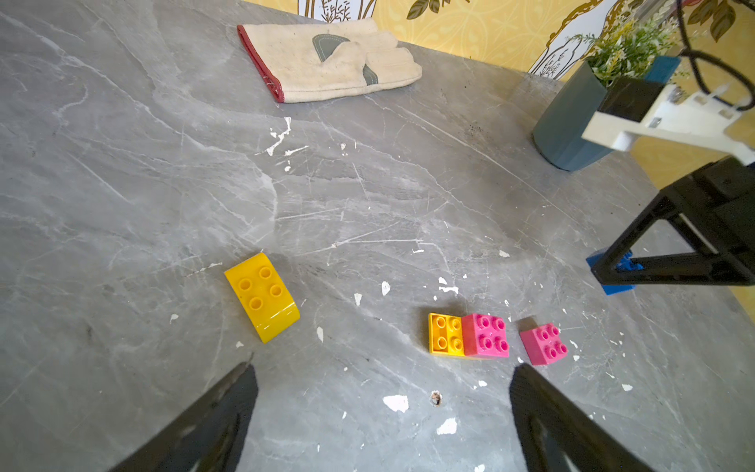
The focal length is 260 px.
(1) If the gripper moves 30 cm in the direction it points, is it still short of the loose pink brick, or not?
Solution: No
(2) To get my fingers lined up with the loose pink brick, which way and how far do I move sideways?
Solution: Right: 16 cm
